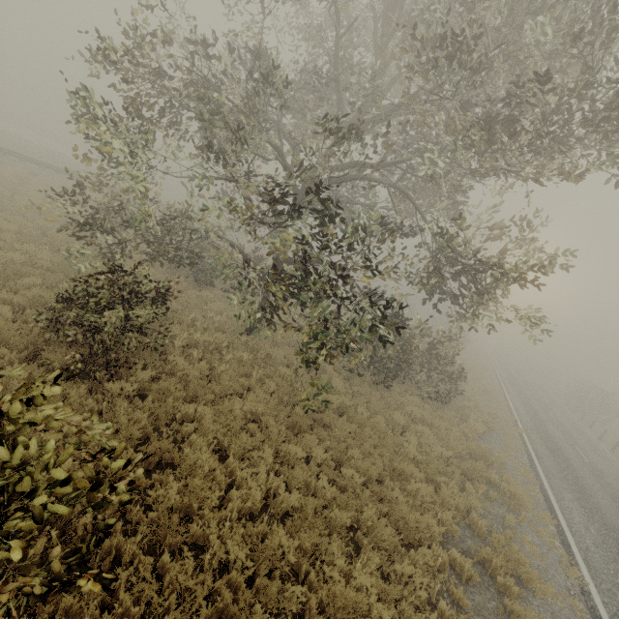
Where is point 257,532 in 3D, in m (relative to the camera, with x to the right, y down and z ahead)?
(-0.89, 3.82, 5.30)

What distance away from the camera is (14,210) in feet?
45.2

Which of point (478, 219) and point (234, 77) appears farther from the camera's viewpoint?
point (478, 219)

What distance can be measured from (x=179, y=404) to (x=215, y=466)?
75.2 inches

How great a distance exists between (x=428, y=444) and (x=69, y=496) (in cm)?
1065

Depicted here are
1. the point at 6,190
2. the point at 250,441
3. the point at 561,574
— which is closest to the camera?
the point at 250,441

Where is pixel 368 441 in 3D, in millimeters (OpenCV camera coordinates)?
(1764, 3979, 9328)

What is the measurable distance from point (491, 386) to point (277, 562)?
2707 cm

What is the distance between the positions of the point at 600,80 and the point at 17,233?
1829cm

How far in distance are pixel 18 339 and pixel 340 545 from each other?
7.99 meters

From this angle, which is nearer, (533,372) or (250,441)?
(250,441)

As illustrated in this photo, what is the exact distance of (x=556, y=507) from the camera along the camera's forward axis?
36.1 feet

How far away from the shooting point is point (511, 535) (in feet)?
27.3

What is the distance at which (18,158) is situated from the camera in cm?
2281

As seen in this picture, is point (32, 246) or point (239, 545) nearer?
point (239, 545)

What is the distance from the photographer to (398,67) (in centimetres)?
875

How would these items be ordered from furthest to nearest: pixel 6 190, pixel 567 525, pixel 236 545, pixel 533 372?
pixel 533 372 → pixel 6 190 → pixel 567 525 → pixel 236 545

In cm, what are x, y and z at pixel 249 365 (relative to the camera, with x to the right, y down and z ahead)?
(-201, 185, 1030)

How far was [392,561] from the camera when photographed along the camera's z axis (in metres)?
6.34

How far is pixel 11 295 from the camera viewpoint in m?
8.12

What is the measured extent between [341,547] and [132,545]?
3597 mm

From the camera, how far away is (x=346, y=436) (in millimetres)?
9375
